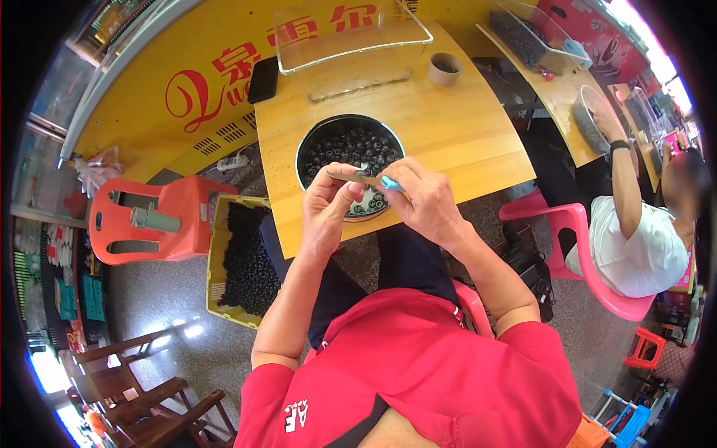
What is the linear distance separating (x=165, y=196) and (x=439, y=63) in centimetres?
108.9

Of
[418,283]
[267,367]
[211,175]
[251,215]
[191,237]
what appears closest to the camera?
[267,367]

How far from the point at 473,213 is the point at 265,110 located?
0.90 meters

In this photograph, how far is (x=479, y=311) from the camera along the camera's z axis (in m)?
0.44

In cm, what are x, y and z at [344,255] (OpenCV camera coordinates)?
(-7.4, 9.7, 96.6)

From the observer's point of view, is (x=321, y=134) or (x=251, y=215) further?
(x=251, y=215)

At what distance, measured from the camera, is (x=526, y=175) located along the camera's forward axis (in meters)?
0.42

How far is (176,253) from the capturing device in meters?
0.68

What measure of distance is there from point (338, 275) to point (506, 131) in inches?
21.38

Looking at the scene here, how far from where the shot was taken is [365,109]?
455 mm

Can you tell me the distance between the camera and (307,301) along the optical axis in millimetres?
332

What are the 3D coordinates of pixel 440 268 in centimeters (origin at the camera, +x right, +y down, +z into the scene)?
(19.7, 8.9, 54.8)

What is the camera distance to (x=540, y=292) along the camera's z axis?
53.3 cm

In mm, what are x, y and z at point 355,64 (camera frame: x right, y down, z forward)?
(-17, -421, 464)

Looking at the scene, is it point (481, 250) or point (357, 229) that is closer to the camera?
point (481, 250)

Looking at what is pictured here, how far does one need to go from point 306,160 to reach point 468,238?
0.32m

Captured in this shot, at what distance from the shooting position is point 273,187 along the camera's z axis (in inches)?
17.93

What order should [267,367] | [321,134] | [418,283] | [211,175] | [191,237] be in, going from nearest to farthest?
[267,367] → [321,134] → [418,283] → [191,237] → [211,175]

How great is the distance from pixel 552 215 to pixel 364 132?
0.68 metres

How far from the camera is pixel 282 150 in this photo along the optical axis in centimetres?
45.7

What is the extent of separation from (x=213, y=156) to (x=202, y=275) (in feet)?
2.03

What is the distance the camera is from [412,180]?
0.26m

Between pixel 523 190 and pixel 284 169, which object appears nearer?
pixel 284 169
